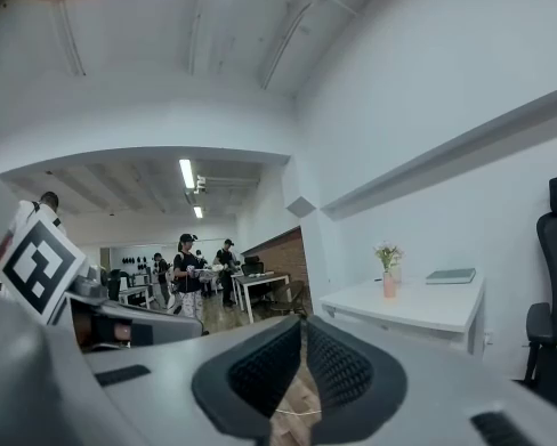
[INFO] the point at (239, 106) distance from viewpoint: 179 centimetres
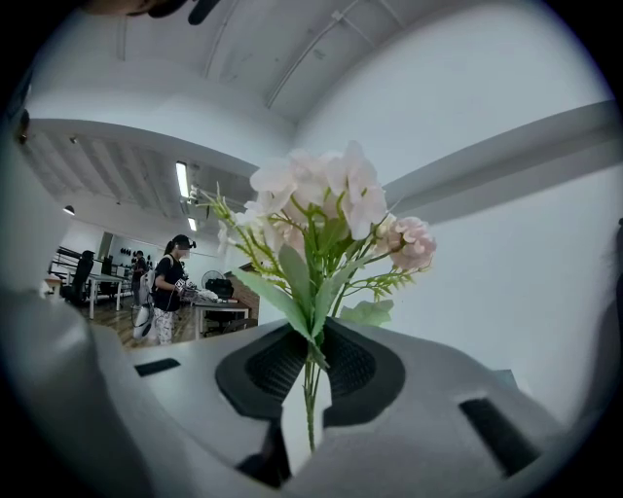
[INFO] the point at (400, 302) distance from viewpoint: 53 centimetres
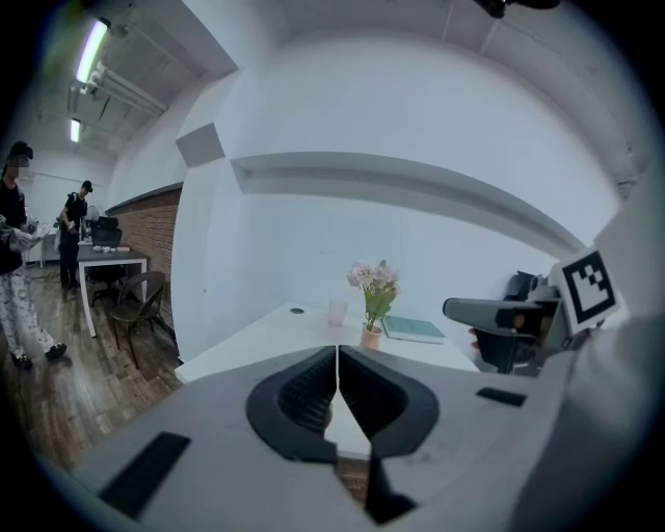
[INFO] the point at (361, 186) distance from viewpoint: 73 centimetres
